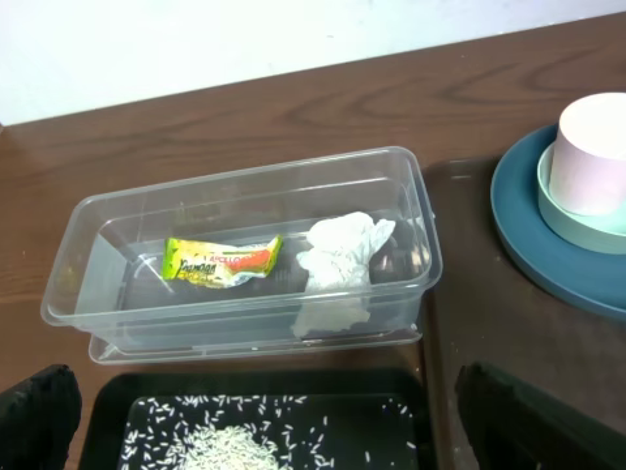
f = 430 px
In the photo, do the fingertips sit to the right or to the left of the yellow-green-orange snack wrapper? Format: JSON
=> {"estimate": "right"}
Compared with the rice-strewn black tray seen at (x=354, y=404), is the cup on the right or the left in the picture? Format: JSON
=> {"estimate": "right"}
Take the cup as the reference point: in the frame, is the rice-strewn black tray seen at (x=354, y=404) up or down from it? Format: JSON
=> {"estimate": "down"}
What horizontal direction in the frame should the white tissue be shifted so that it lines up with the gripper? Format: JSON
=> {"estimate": "left"}
